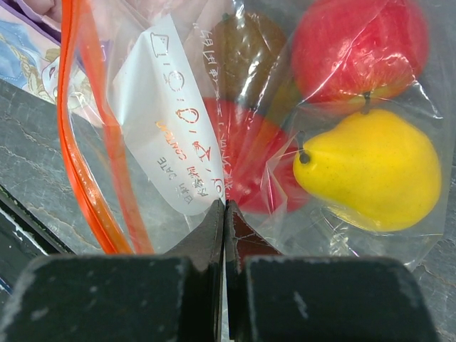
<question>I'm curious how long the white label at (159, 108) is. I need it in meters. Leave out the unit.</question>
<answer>0.087</answer>
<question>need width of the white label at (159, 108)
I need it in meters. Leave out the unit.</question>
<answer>0.042</answer>
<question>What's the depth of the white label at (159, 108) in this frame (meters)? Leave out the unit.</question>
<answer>0.134</answer>
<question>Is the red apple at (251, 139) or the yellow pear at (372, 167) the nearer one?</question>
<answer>yellow pear</answer>
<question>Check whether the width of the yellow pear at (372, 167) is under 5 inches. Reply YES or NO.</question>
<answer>YES</answer>
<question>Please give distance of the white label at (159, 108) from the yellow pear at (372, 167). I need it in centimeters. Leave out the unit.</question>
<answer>11.3</answer>
